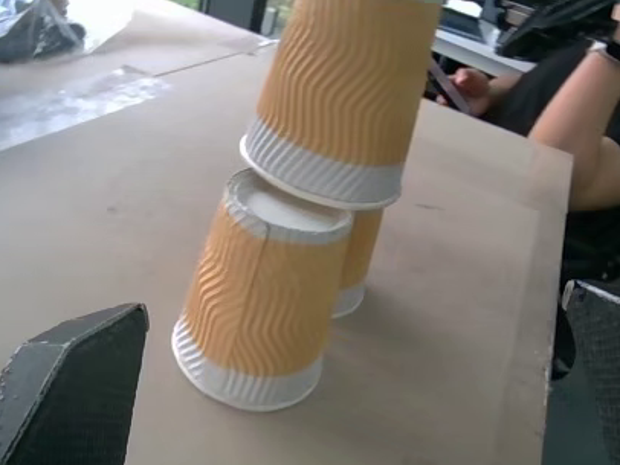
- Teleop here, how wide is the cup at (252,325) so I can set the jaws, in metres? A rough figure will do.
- 0.06 metres.
